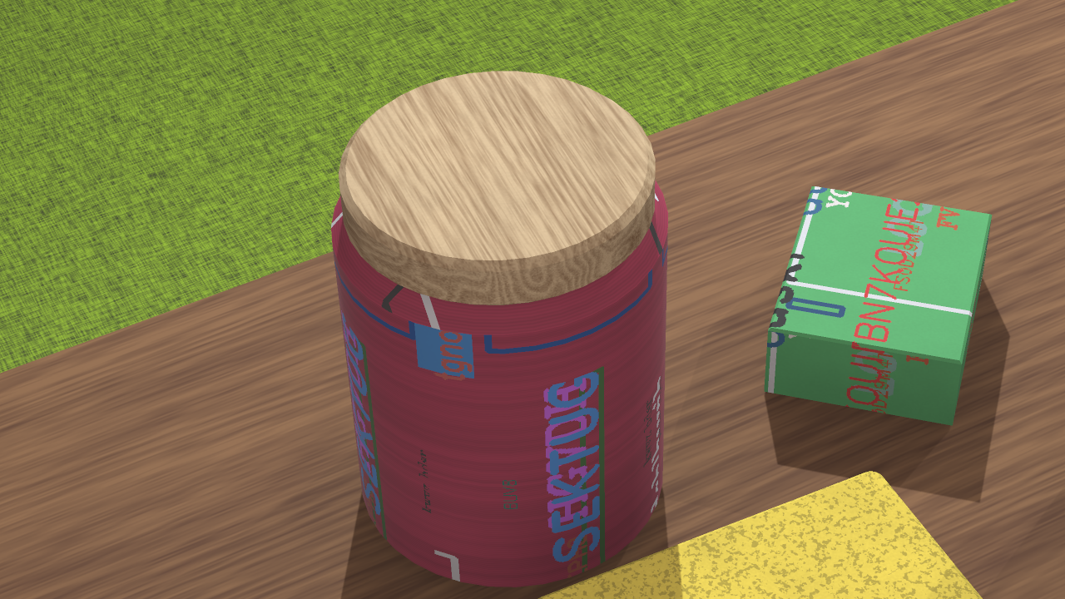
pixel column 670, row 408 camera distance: 25.7 inches.
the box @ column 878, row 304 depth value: 25.4 inches.
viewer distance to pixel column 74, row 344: 77.9 inches.
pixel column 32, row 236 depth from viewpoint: 82.5 inches.
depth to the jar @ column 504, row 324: 20.8 inches.
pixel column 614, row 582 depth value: 21.7 inches.
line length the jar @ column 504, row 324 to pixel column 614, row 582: 3.0 inches.
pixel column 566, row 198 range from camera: 21.1 inches.
